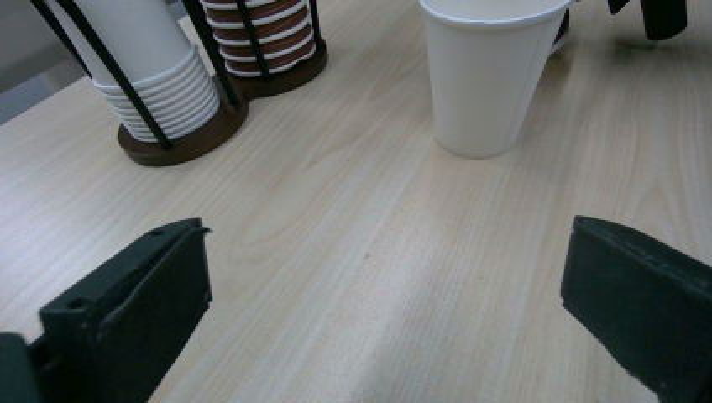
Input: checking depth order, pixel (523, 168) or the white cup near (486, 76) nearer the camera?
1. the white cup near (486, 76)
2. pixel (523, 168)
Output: 1. the white cup near (486, 76)
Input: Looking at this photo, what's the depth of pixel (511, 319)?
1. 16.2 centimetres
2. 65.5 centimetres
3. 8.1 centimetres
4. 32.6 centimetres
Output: 1. 16.2 centimetres
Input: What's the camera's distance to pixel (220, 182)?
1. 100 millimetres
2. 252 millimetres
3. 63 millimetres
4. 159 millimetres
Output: 2. 252 millimetres
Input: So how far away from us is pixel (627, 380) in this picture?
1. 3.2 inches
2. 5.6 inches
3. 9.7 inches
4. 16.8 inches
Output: 2. 5.6 inches
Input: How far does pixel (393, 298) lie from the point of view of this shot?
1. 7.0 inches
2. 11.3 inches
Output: 1. 7.0 inches
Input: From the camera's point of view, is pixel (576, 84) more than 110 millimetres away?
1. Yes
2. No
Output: 1. Yes
